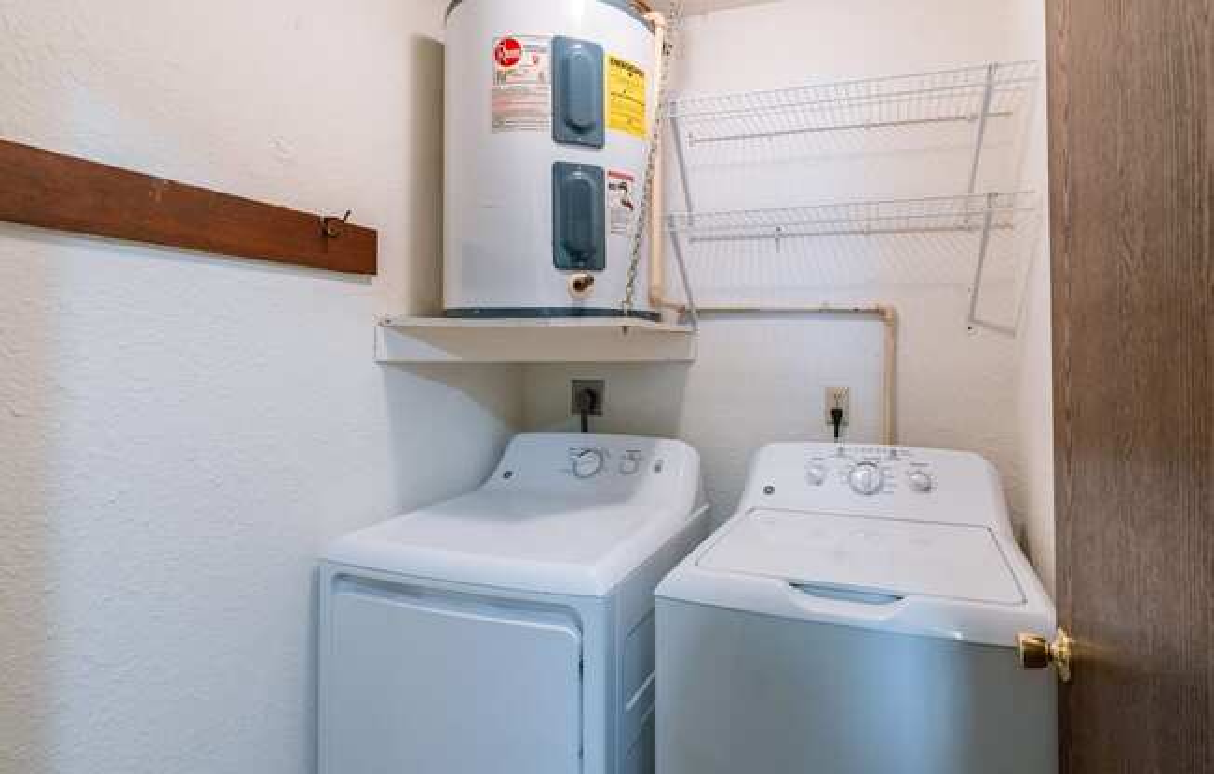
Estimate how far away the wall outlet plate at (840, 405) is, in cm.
185.7
